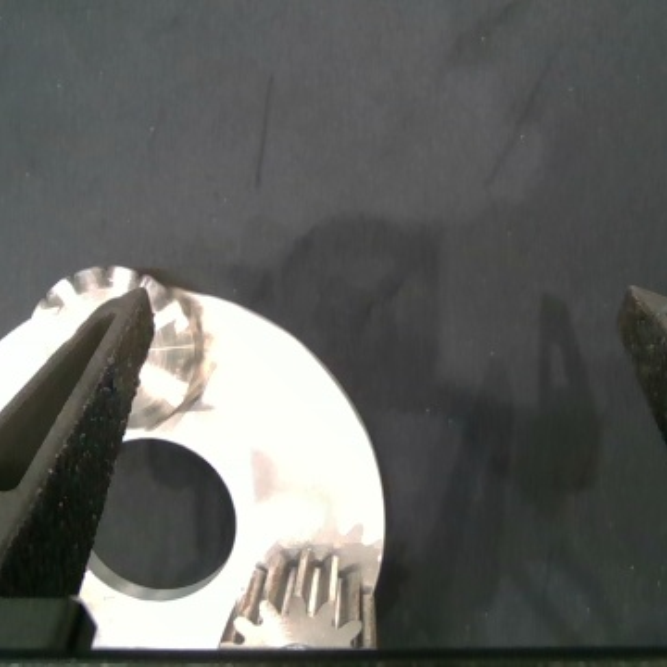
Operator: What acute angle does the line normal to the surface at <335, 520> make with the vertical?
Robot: 2°
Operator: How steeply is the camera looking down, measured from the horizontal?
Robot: 85°
